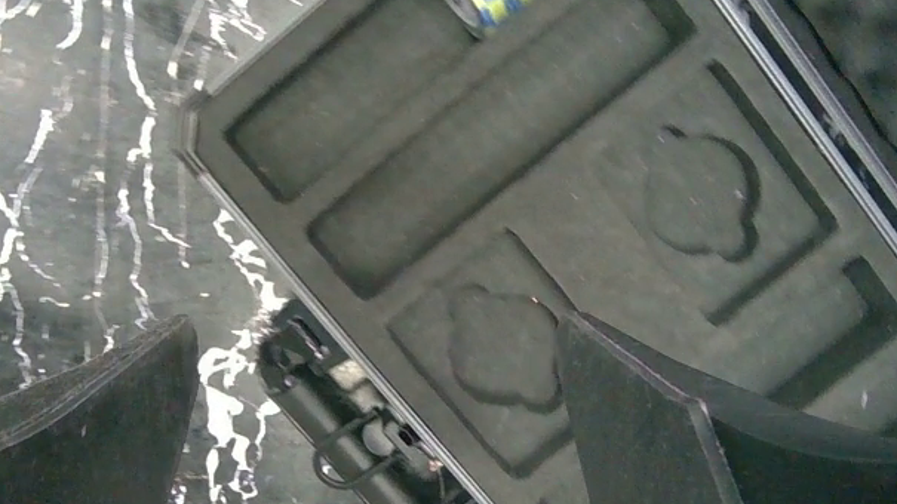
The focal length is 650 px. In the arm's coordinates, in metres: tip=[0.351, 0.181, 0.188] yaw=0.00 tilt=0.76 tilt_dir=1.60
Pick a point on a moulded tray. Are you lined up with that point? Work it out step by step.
Moulded tray: at (544, 169)
Where the gripper would land if lowered straight down: (387, 251)
Gap right in the picture ≈ 0.064 m
Gap up in the picture ≈ 0.035 m
Picture right, in the arm's axes = (cos(yaw), sin(yaw)) = (cos(0.00), sin(0.00)) = (1.000, 0.000)
Picture up, in the arm's axes = (-sin(yaw), cos(yaw)) = (0.000, 1.000)
Move = gap right × picture right + gap up × picture up = 0.064 × (1.000, 0.000) + 0.035 × (0.000, 1.000) = (0.064, 0.035) m
Goal = tip + move = (0.351, 0.181) + (0.064, 0.035) = (0.415, 0.216) m
Distance to move = √(0.064² + 0.035²) = 0.073 m
Lined up (within 0.02 m)? 0.073 ≥ 0.02, so no
